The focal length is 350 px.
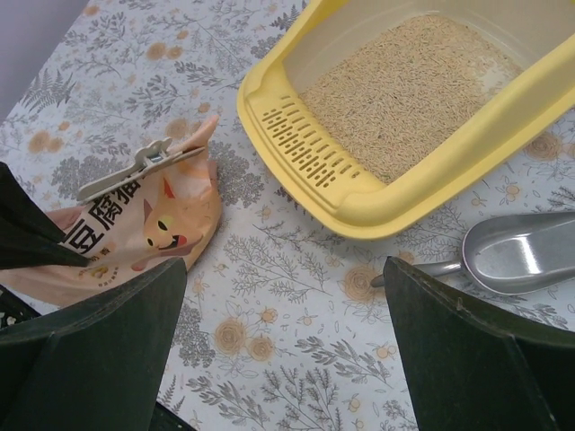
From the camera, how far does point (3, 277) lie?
0.324m

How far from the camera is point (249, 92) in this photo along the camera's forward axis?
1.345ft

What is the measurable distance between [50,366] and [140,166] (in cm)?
29.8

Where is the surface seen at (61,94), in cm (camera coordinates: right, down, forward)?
(-42.3, -23.3, 65.2)

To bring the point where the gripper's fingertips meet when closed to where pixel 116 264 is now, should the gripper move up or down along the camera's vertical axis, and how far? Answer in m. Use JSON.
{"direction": "down", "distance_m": 0.026}

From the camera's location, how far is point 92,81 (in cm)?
64.2

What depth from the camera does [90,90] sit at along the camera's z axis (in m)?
0.636

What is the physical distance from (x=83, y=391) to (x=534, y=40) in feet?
1.800

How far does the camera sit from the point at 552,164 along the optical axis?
400 mm

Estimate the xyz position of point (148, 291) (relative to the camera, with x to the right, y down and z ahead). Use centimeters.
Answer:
(-4.3, 2.2, 10.9)

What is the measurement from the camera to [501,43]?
45.3cm

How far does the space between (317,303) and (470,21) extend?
1.400 feet

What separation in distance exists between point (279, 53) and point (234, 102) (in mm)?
152

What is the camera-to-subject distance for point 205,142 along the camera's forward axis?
0.411m

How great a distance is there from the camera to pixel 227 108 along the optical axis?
542 mm

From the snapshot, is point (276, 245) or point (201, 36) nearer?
point (276, 245)

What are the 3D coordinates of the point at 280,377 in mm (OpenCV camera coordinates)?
(-8, 180, 401)

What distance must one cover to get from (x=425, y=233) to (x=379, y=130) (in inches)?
5.39

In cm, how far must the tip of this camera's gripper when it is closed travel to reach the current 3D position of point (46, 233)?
24.8

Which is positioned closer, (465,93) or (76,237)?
(76,237)

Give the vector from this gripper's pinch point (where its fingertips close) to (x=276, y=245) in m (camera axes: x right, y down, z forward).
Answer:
(-0.013, 0.014, 0.303)

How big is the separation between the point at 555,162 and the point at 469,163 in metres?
0.154

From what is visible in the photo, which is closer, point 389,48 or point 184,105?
point 389,48

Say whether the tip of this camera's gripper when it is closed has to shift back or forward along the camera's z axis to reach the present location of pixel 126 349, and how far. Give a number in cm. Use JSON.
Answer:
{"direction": "back", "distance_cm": 5.5}

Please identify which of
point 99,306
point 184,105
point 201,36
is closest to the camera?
point 99,306

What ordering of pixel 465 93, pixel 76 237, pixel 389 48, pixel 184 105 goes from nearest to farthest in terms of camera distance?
pixel 76 237
pixel 465 93
pixel 389 48
pixel 184 105

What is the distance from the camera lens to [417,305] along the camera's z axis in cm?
11.1
